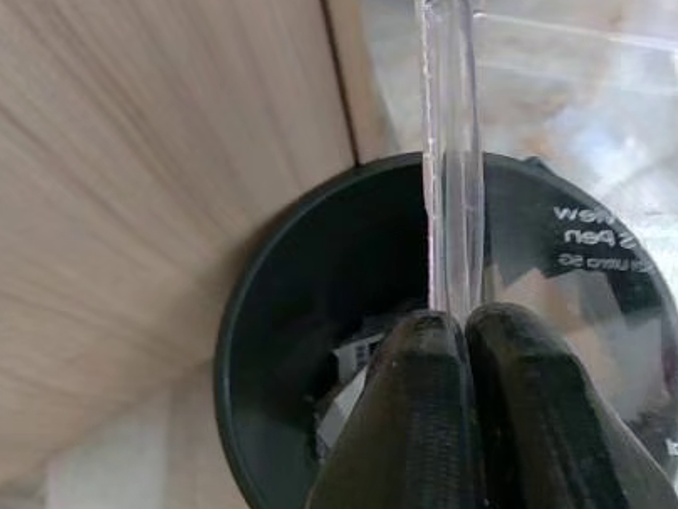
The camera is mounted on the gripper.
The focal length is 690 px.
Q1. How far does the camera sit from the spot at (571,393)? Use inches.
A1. It's roughly 2.6 in from the lens.

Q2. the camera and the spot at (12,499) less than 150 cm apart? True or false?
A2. True.

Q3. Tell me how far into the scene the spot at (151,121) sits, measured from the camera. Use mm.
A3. It's about 326 mm away.

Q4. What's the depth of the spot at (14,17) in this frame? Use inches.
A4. 9.5 in.

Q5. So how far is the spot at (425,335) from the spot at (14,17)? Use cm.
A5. They're about 22.1 cm apart.

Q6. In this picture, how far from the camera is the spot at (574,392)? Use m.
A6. It's roughly 0.065 m from the lens.

